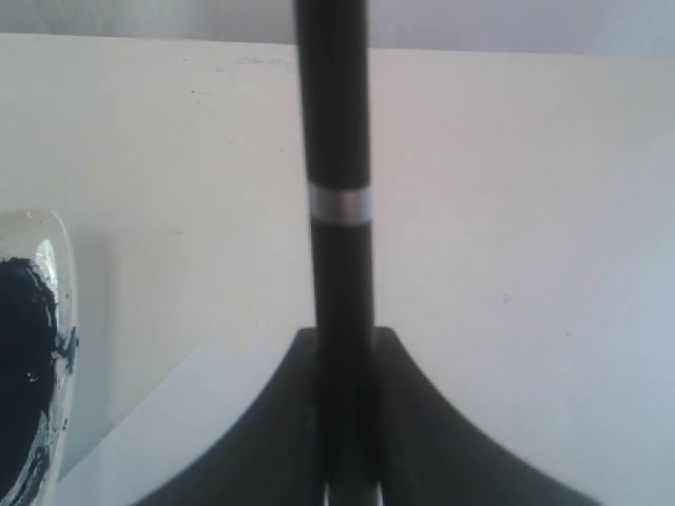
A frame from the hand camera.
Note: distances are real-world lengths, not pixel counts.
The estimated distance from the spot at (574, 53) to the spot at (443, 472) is 55.4 cm.
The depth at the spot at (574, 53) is 52.6 cm.
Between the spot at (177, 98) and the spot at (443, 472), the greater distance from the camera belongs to the spot at (177, 98).
